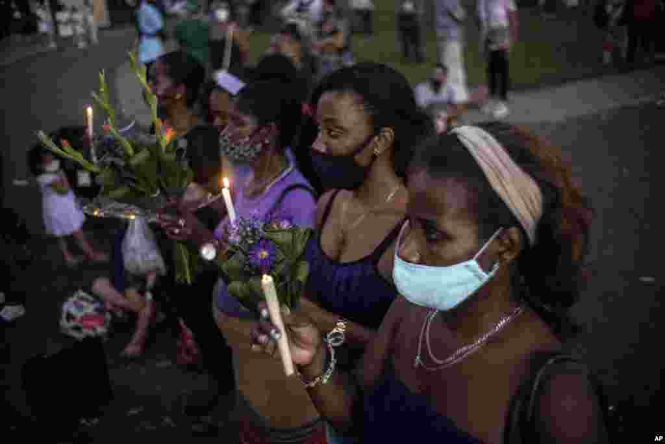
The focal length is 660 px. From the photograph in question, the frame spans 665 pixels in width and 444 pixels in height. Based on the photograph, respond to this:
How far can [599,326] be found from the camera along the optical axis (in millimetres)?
4746

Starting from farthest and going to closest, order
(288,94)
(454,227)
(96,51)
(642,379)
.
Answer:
1. (96,51)
2. (642,379)
3. (288,94)
4. (454,227)

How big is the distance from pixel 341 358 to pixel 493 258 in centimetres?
74

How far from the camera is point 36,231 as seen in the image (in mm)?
7699

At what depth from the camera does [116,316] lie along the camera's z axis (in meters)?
5.39

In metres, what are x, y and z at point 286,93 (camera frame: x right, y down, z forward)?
(-0.24, -0.67, 3.46)

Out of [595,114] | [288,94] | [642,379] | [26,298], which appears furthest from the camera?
[595,114]

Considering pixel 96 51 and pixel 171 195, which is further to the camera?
pixel 96 51

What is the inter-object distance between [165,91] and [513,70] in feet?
35.3

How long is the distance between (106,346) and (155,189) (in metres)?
2.84

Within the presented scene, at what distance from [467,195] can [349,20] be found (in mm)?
20066

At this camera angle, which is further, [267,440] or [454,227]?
[267,440]

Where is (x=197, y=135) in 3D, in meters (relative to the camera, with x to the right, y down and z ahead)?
(-0.88, -0.56, 4.26)

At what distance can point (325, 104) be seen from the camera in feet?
8.39

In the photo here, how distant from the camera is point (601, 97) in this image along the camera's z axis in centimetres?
1098

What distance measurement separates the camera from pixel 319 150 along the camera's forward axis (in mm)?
2623

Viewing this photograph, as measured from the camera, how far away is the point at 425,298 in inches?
69.7

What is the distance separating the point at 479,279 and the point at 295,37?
9198 mm

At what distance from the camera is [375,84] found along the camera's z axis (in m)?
2.55

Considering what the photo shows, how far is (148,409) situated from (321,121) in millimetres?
2762

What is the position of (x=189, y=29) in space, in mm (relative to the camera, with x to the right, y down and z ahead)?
(-2600, -3506, 11984)

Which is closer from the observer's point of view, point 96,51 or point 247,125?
point 247,125

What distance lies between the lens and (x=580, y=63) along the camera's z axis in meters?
13.8
